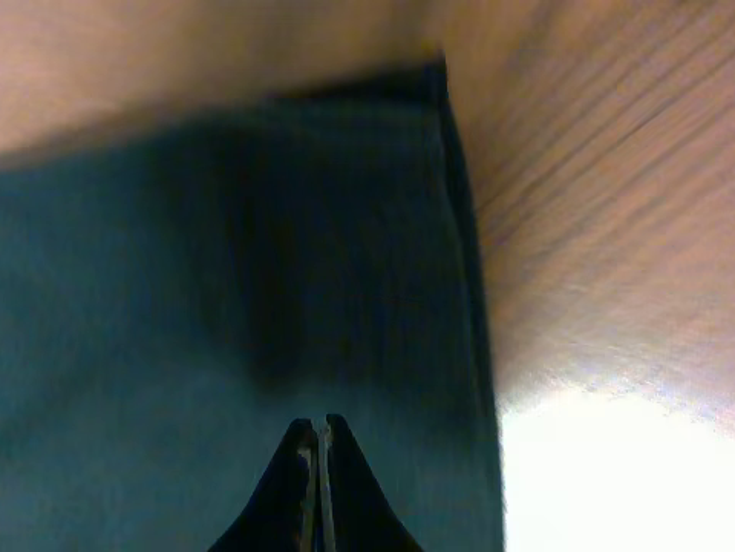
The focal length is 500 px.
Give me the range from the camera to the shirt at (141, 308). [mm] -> Seen from the camera, the shirt at (141, 308) lies at a depth of 117 millimetres.
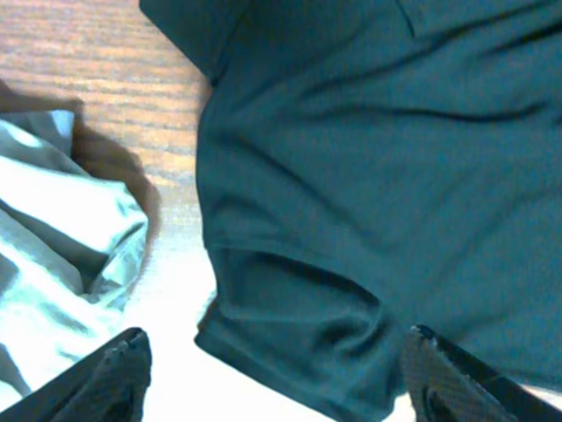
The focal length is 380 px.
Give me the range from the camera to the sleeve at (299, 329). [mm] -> Seen from the camera, the sleeve at (299, 329) lies at a depth of 273 millimetres.
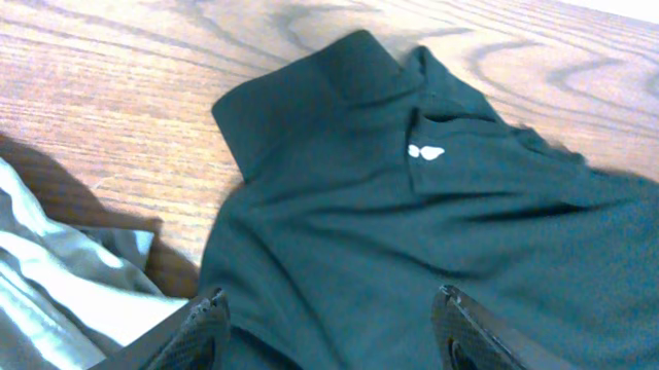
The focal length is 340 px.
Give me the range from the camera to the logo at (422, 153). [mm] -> Seen from the camera, the logo at (422, 153) lies at a depth of 324 millimetres.
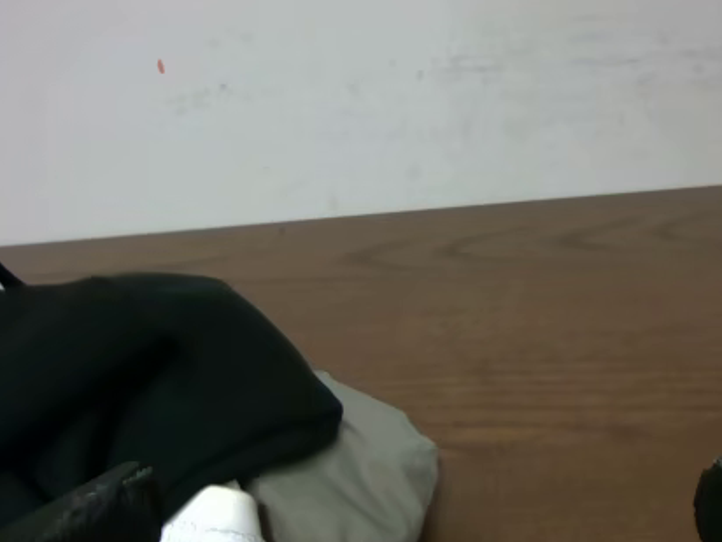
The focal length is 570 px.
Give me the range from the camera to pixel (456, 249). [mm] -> Seen from the camera, pixel (456, 249) lies at a depth of 528 millimetres.
